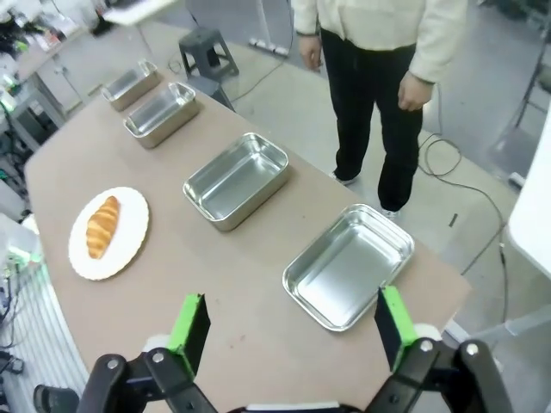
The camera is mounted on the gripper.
how far is the point at <274, 72> from the point at <102, 214> in real life
1. 1.374 m 2. 2.051 m 3. 0.920 m
2
the depth at the point at <274, 72>?
1. 3.832 m 2. 2.279 m
2
Compare the depth of the point at <354, 376> and the point at <290, 89>. Which is farther?
1. the point at <354, 376> 2. the point at <290, 89>
2
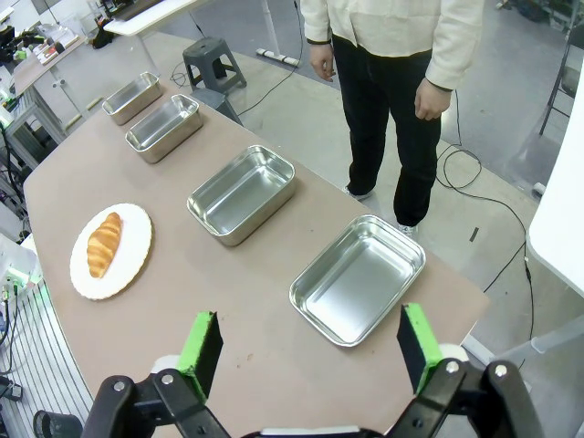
how far is the point at <207, 201> from the point at <576, 220> in real life
1. 0.441 m 2. 1.944 m 3. 1.185 m 4. 0.723 m
4
the depth at the point at <98, 57>?
1. 6.166 m 2. 1.948 m 3. 3.465 m
3
Compare the depth of the point at <285, 329> and the point at <216, 253>. Which is farther?
1. the point at <285, 329> 2. the point at <216, 253>
2
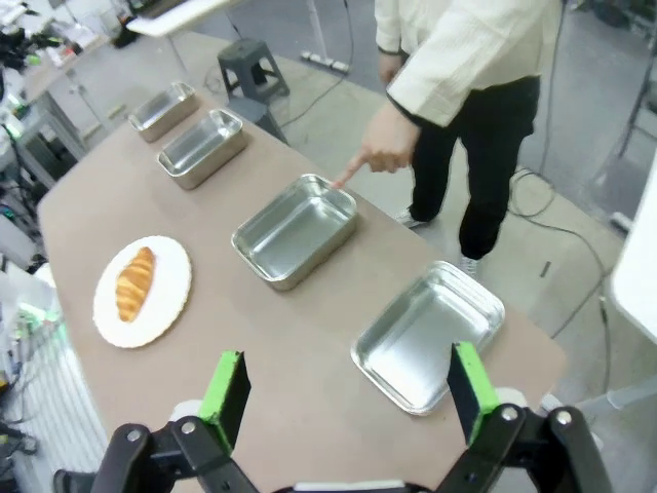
how far is the point at <455, 58> from the point at <369, 426> in real life
1. 0.329 m 2. 0.514 m
2
the depth at the point at <369, 426>?
1. 0.850 m 2. 0.446 m 3. 1.622 m
2
Compare the depth of the point at <476, 155> and the point at <345, 319>. Which is farther?
1. the point at <345, 319> 2. the point at <476, 155>
2
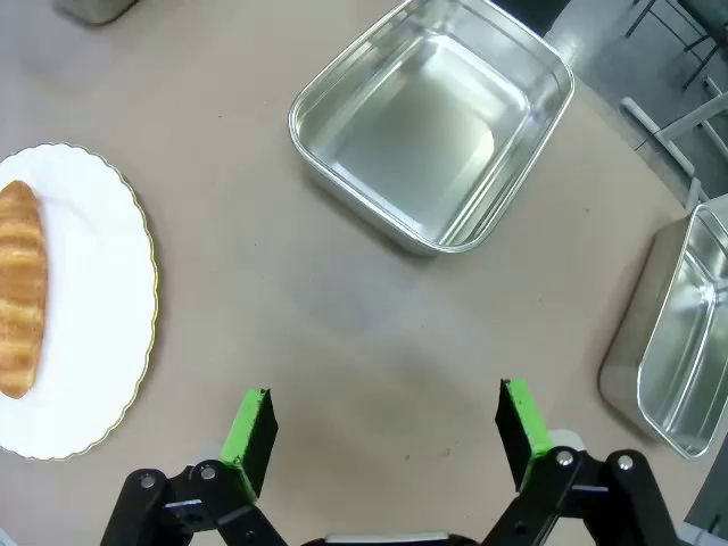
how far is the point at <403, 81> from the point at <350, 381> in real life
1. 0.076 m 2. 0.213 m 3. 0.127 m
2
the depth at the point at <352, 455>?
1. 0.241 m 2. 0.146 m
1
